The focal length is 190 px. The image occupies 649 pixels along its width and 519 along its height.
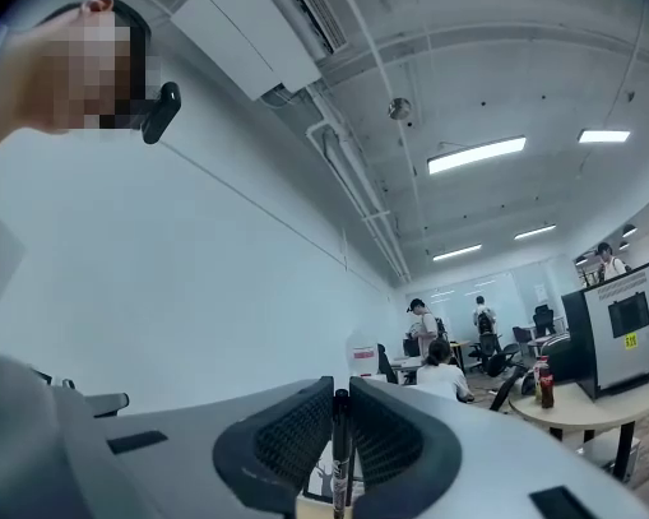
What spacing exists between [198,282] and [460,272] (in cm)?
544.3

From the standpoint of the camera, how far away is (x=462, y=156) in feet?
5.49

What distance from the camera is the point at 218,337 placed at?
2.531 feet

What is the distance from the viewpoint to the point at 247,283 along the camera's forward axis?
1033 millimetres

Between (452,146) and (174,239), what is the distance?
3.49m

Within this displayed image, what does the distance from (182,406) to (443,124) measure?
3611 mm

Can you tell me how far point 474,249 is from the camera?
4291 millimetres

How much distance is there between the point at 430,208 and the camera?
3.87m

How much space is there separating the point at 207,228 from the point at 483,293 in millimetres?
5593

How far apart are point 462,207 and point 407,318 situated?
10.190 feet

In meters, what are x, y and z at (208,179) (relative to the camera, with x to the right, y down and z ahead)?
(-0.642, -0.454, 0.973)

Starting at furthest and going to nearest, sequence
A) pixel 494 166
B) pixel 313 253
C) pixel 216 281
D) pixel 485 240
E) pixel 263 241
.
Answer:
1. pixel 485 240
2. pixel 494 166
3. pixel 313 253
4. pixel 263 241
5. pixel 216 281

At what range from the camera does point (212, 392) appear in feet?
2.10

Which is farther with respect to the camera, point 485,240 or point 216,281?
point 485,240

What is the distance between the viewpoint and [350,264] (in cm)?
262.5

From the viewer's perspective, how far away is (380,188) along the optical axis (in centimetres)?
327.8

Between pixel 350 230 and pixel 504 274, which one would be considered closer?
pixel 350 230

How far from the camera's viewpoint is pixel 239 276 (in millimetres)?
995

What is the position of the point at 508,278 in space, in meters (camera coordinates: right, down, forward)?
(4.663, 0.357, 3.693)

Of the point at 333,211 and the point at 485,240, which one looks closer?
the point at 333,211

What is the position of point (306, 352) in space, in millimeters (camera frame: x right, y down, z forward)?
(-135, 658, 1271)

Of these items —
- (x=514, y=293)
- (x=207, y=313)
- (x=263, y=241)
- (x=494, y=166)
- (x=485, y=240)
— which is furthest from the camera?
(x=485, y=240)

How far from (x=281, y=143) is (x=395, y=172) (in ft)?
6.52
